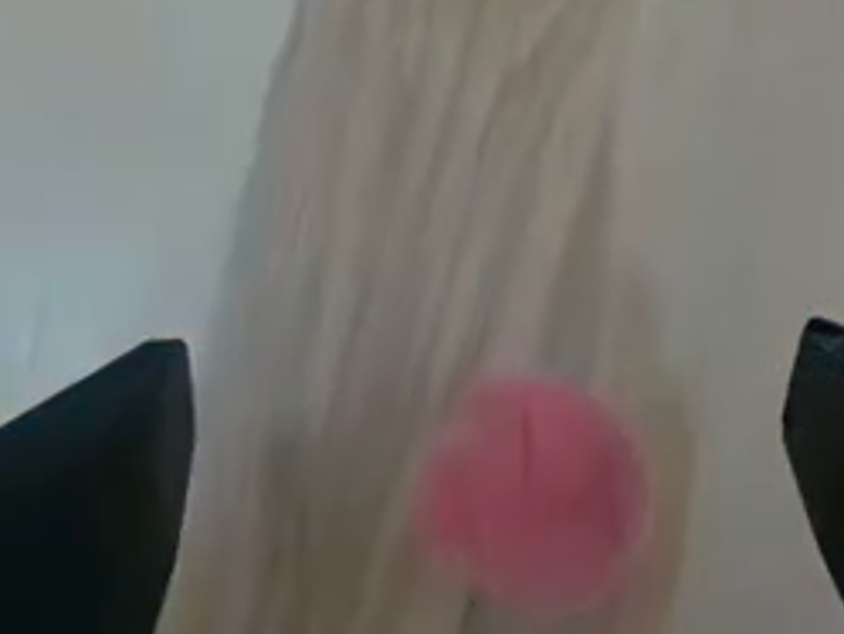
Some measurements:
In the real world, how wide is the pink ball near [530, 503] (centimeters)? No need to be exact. 3 centimeters
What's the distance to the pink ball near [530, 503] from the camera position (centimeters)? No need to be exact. 14 centimeters
